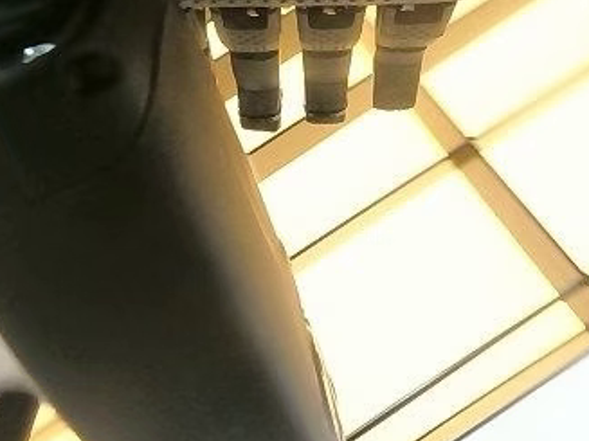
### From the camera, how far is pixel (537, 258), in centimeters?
71.7cm

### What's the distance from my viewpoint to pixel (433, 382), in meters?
0.698m

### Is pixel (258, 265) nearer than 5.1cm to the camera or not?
no

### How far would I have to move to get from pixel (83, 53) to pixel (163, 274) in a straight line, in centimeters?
2.8cm

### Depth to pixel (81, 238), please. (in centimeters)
6.0cm

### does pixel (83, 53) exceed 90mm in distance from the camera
no

